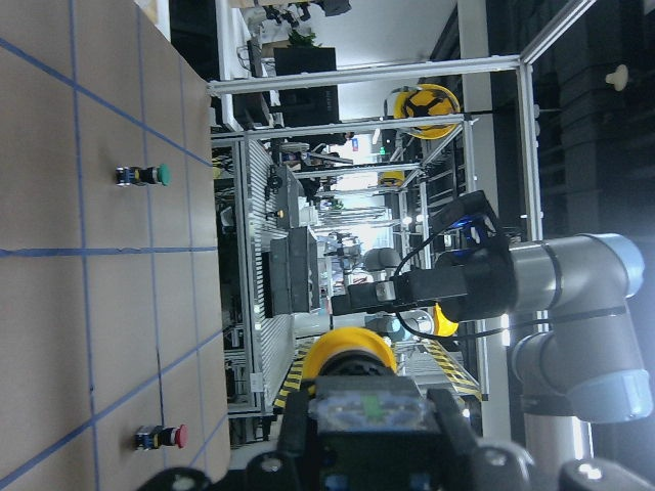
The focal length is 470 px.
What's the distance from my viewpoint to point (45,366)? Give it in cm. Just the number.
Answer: 57.4
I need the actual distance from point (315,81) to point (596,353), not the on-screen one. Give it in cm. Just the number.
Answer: 112.1
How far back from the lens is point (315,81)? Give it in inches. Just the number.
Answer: 55.2
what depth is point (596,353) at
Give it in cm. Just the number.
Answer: 52.3
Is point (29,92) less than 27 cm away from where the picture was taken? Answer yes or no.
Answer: No
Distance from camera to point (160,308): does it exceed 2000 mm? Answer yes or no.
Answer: No
